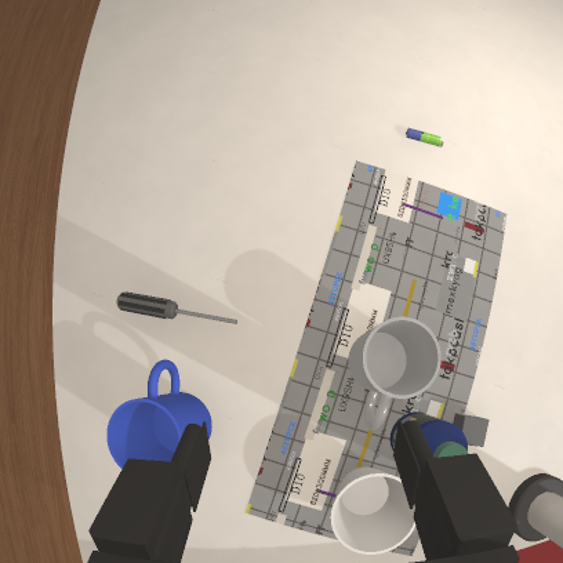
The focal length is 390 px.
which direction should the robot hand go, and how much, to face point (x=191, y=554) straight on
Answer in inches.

left by 5.1 / down by 12.5

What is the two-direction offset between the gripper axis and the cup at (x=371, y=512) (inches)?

right by 3.4 / down by 10.0

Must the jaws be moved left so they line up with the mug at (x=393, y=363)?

no

